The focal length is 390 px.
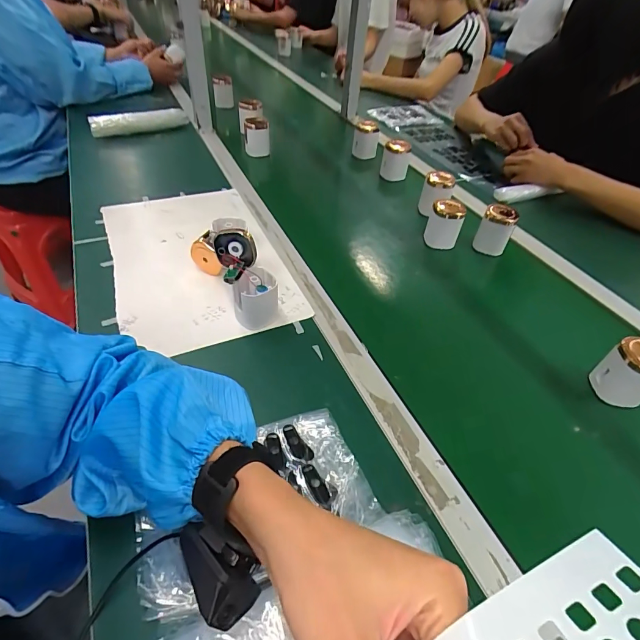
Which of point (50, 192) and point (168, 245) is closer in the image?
point (168, 245)

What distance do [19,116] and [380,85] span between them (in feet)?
3.918

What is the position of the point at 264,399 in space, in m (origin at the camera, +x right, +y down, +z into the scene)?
(-0.081, 0.115, 0.557)

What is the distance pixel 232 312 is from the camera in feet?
1.755

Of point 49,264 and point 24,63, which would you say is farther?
point 49,264

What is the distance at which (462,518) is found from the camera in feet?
1.211

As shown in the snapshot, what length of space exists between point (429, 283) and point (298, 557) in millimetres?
599

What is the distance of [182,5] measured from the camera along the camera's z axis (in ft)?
3.303

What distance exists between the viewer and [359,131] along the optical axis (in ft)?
3.040

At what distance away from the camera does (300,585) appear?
0.597ft

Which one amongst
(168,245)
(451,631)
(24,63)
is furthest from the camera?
(24,63)

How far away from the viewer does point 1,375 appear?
0.252 metres

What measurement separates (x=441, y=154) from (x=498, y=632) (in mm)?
1065

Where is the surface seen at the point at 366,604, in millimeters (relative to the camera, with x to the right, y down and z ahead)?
(21, 129, 175)

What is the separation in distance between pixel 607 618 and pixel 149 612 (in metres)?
0.300

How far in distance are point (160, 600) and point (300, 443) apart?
0.171m

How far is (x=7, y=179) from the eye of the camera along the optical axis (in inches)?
45.20

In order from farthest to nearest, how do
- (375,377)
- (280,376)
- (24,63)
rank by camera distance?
(24,63)
(280,376)
(375,377)

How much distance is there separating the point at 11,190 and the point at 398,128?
3.910 ft

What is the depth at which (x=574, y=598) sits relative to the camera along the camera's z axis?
0.174 metres

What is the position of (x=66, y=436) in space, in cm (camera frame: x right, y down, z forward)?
(-19.7, 9.1, 30.0)

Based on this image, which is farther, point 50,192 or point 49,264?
point 49,264

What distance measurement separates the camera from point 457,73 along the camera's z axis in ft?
4.350
